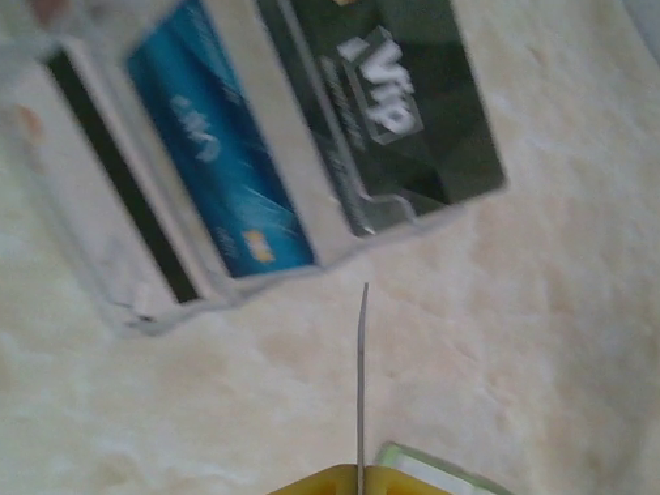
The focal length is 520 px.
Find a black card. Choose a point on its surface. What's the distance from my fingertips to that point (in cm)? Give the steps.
Where the fingertips would meet: pixel (360, 493), depth ≈ 9.4 cm
Black card: pixel (378, 65), depth ≈ 15.8 cm
Forward = object depth − fingertip depth = 15.8 − 9.4 = 6.4 cm
Right of the fingertips ≈ 0.6 cm
Down from the fingertips ≈ -10.8 cm
Straight-line distance = √(forward² + right² + down²) = √(6.4² + 0.6² + (-10.8)²) = 12.6 cm
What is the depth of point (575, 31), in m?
0.375
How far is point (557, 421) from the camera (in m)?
0.379
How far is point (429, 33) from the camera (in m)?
0.152
